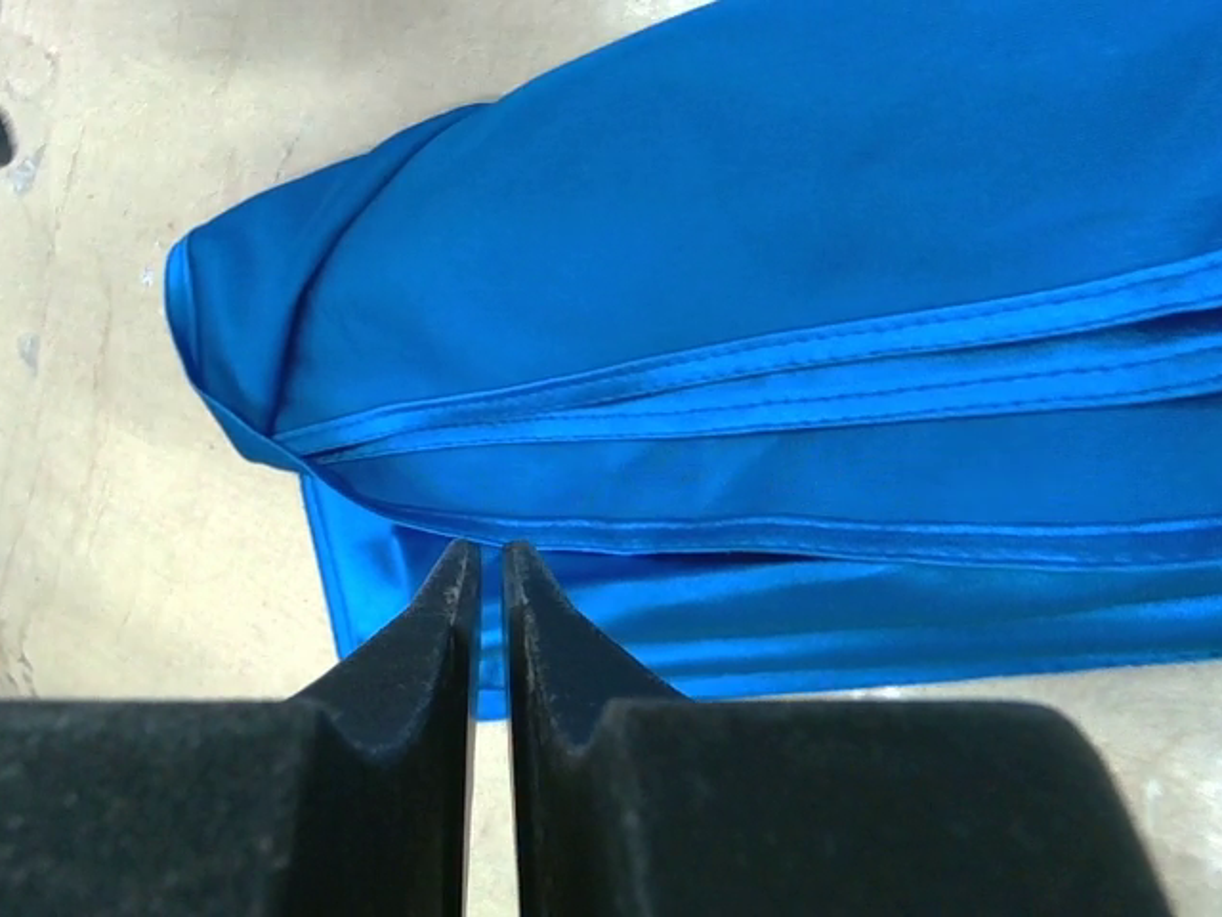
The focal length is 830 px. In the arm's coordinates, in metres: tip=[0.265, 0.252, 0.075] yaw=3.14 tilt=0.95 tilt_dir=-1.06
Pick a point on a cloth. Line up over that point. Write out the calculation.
Cloth: pixel (789, 316)
Going straight down, the gripper lands at: (626, 515)
Error right in the image ≈ 0.037 m
Error up in the image ≈ 0.045 m
Image right, in the arm's axes = (cos(yaw), sin(yaw)) = (cos(3.14), sin(3.14)) = (-1.000, 0.002)
Image up, in the arm's axes = (-sin(yaw), cos(yaw)) = (-0.002, -1.000)
Move = error right × image right + error up × image up = 0.037 × (-1.000, 0.002) + 0.045 × (-0.002, -1.000) = (-0.037, -0.045) m
New position = tip + move = (0.265, 0.252) + (-0.037, -0.045) = (0.228, 0.207) m
Distance to move = √((-0.037)² + (-0.045)²) = 0.058 m
Lined up to begin with (within 0.02 m)? 0.058 ≥ 0.02, so no
